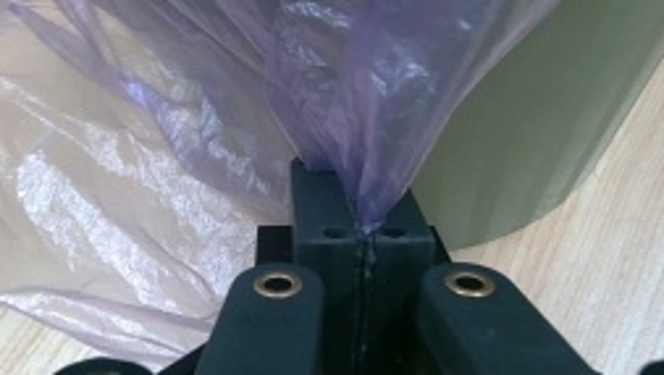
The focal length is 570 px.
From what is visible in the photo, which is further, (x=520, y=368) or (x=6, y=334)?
(x=6, y=334)

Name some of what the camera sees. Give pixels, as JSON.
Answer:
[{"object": "film", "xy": [132, 137]}, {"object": "bin wall", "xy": [549, 98]}]

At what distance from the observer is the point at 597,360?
0.575 ft

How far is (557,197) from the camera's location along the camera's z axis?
19.7 cm

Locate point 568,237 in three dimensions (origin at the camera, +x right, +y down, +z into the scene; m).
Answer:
(0.080, 0.017, 0.199)

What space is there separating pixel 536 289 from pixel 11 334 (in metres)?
0.186

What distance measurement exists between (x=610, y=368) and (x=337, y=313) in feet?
0.413

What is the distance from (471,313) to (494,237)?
0.133m

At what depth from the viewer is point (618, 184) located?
0.209 metres

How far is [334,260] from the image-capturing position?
8.4 cm

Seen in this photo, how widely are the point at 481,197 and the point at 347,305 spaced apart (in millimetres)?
96

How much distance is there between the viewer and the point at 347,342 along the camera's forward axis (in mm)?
85

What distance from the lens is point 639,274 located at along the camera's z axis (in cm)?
18.9

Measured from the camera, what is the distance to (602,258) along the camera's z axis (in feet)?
0.635

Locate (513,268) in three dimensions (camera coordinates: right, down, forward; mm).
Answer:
(60, 27, 195)

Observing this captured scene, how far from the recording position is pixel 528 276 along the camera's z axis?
193 mm
